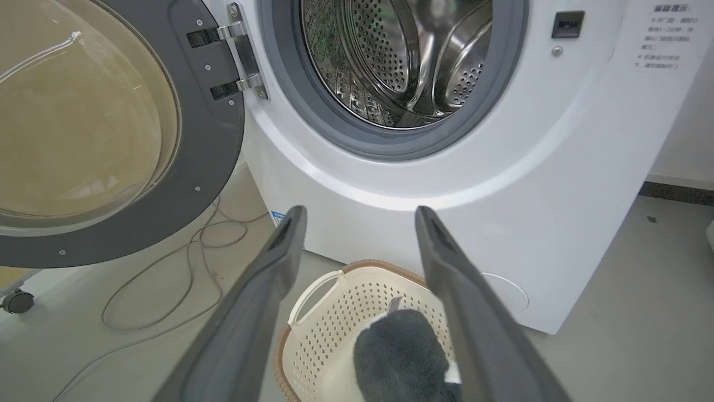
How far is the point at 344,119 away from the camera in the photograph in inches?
19.11

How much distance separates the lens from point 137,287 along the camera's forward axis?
723mm

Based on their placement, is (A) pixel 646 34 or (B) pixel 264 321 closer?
(B) pixel 264 321

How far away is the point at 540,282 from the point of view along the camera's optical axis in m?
0.39

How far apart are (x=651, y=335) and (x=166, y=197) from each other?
0.84 meters

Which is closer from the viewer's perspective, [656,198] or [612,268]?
[612,268]

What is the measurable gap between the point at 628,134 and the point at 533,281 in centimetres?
23.8

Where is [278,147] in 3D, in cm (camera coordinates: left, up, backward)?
(14.2, 9.0, -49.8)

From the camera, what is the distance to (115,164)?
334 mm

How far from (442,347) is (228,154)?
45.2cm

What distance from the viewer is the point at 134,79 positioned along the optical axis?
12.34 inches

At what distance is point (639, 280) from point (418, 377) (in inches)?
20.66

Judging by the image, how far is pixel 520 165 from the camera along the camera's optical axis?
1.048 ft

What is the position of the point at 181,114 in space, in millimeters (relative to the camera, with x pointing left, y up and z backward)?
(250, 118, -386)

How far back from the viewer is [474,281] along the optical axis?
7.6 centimetres

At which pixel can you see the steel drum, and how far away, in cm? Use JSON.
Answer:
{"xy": [402, 56], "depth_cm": 68.0}

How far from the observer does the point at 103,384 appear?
20.26 inches

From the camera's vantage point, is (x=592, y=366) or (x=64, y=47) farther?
(x=592, y=366)
